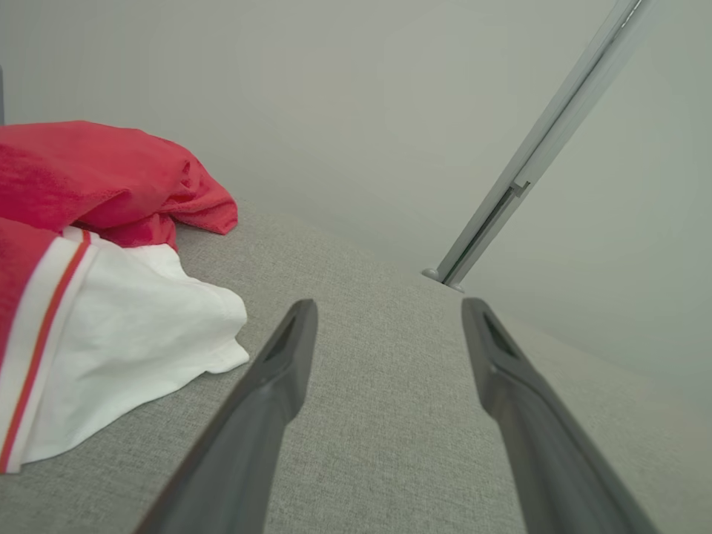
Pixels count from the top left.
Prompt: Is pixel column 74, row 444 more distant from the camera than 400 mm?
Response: nope

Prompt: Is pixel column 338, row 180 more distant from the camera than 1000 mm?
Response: nope

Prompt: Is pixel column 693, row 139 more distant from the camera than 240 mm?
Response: yep

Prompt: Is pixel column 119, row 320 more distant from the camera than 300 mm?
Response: nope

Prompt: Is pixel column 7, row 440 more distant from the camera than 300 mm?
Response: nope

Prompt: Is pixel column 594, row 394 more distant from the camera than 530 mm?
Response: nope

